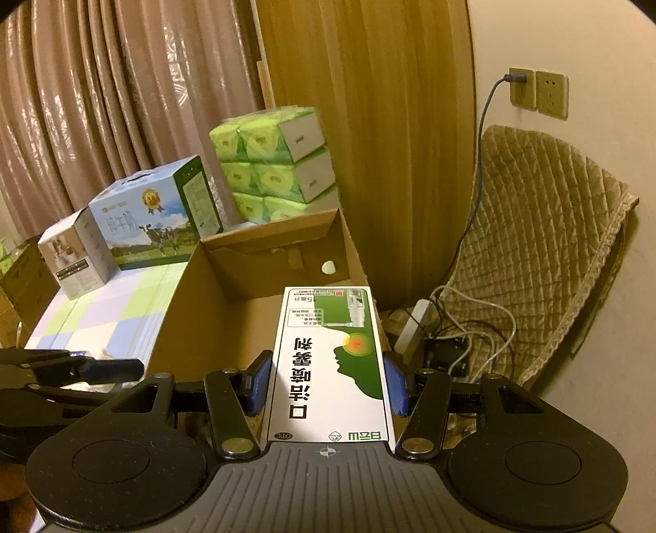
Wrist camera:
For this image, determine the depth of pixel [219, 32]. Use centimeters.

97.8 centimetres

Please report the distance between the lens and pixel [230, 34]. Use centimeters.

98.2 centimetres

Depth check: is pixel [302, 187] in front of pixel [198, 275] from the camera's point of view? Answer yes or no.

No

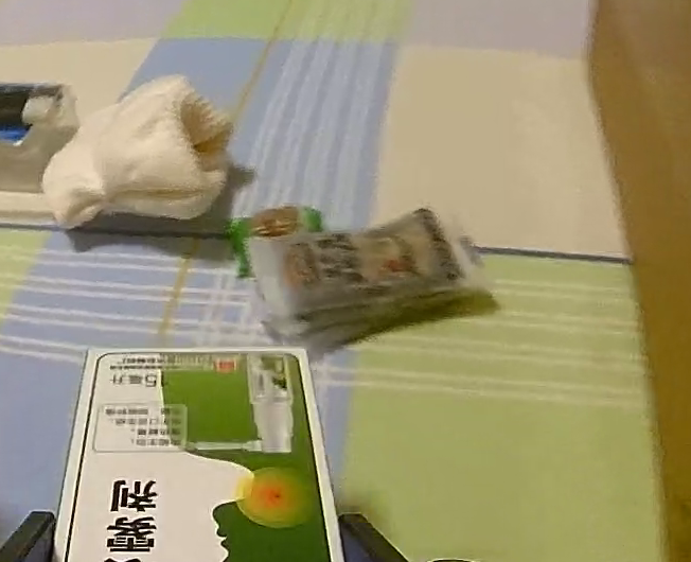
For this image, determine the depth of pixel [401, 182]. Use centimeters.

36.1 centimetres

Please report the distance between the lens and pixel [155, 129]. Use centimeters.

30.4 centimetres

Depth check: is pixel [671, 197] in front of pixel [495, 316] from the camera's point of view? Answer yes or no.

Yes

